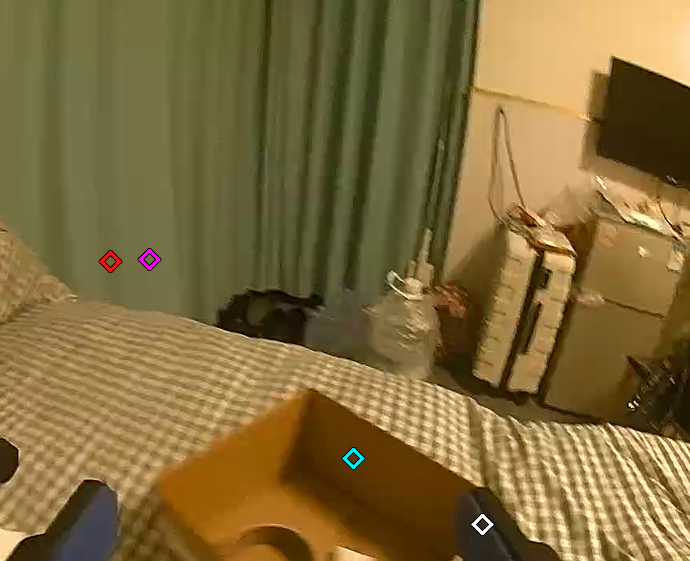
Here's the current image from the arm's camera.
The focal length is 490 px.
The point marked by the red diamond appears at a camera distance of 135.4 centimetres.
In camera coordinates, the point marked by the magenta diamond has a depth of 152.1 centimetres.
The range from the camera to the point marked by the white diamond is 9.4 centimetres.
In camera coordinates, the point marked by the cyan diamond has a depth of 45.8 centimetres.
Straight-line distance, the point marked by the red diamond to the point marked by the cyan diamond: 116.4 centimetres.
